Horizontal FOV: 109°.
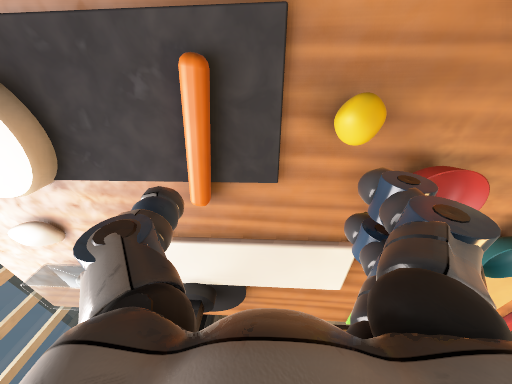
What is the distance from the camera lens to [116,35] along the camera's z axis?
0.699 feet

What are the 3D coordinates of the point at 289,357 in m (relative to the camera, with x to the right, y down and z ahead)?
(0.005, 0.024, 0.027)

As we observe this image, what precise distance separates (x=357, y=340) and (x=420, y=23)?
31.0cm

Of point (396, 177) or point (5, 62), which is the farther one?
point (5, 62)

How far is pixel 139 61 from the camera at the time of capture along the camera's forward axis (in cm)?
22.6

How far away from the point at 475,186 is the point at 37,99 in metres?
0.628

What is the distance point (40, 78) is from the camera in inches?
9.55

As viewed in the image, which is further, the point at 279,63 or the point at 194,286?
the point at 194,286

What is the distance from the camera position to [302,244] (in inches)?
14.94

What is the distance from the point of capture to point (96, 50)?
222 millimetres

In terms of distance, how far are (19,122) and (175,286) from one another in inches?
14.79

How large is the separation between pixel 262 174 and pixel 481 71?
0.964 feet

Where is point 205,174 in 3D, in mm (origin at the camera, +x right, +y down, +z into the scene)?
(-78, -27, 285)

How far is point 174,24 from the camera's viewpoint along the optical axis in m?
0.205

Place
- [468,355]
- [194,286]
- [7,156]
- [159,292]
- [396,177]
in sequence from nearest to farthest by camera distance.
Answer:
1. [468,355]
2. [159,292]
3. [396,177]
4. [7,156]
5. [194,286]

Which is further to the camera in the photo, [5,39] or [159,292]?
[5,39]

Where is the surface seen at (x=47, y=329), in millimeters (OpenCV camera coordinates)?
(-824, 544, 729)

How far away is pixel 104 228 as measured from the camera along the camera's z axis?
0.241 ft

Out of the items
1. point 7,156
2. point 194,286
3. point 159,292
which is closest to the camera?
point 159,292

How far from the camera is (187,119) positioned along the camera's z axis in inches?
9.32

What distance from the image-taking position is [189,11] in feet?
0.651

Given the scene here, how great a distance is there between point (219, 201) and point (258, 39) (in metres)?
0.248

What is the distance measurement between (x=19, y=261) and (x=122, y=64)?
65.2 cm
